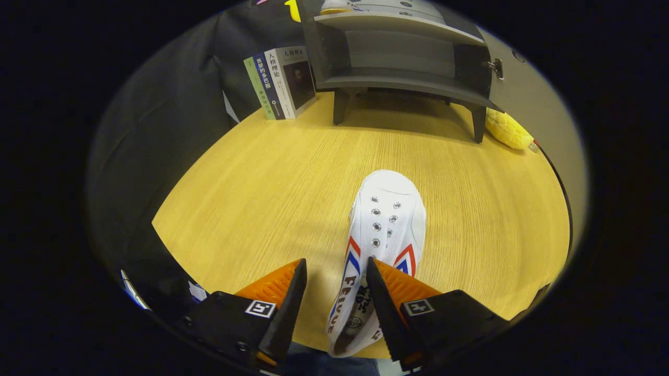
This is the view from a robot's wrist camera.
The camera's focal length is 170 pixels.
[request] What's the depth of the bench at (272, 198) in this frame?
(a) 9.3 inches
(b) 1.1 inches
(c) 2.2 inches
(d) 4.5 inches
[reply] a
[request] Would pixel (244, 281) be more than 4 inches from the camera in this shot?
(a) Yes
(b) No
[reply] a
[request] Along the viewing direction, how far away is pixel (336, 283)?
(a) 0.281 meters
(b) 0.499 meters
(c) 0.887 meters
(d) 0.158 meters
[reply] d
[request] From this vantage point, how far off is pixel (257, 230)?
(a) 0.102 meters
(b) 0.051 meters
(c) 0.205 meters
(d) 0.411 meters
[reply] c
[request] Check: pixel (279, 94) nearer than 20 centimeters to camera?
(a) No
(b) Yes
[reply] a
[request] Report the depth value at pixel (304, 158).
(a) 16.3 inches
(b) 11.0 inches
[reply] b
